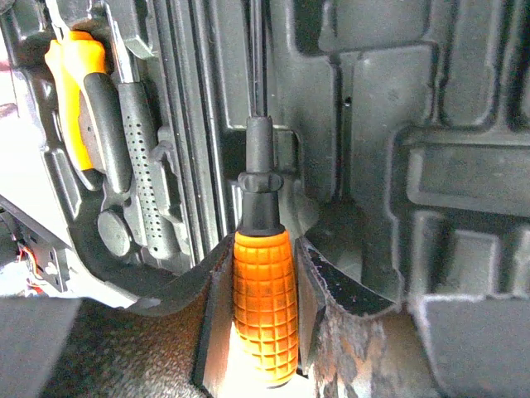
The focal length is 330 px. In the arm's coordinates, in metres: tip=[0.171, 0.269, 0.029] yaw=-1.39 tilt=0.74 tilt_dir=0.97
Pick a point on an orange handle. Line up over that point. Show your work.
Orange handle: at (266, 306)
Where the gripper would land: (267, 242)
Gap right in the picture: about 0.020 m
Gap up in the picture: about -0.006 m
Picture right, in the arm's axes = (cos(yaw), sin(yaw)) = (cos(-1.39), sin(-1.39)) = (0.180, -0.984)
Picture up, in the arm's axes = (-sin(yaw), cos(yaw)) = (0.984, 0.180)
Move = gap right * picture right + gap up * picture up = 0.020 * (0.180, -0.984) + (-0.006) * (0.984, 0.180) = (-0.002, -0.021) m
Goal = tip + move = (0.171, 0.269) + (-0.002, -0.021) = (0.169, 0.248) m
Distance to move = sqrt((-0.002)^2 + (-0.021)^2) = 0.021 m
Already lined up (within 0.02 m)? 0.021 >= 0.02, so no
